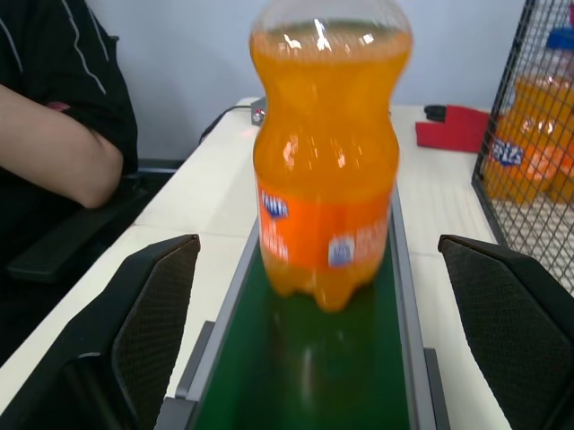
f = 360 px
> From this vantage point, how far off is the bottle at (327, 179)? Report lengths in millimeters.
Roughly 142 mm.
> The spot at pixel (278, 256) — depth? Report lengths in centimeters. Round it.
Roughly 17 cm.
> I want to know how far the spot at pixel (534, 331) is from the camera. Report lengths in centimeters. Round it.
Roughly 6 cm.
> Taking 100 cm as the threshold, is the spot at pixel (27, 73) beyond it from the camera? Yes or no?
No.
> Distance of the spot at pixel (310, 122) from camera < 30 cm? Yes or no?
Yes.
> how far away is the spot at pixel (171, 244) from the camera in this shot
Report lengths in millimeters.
Roughly 89 mm.
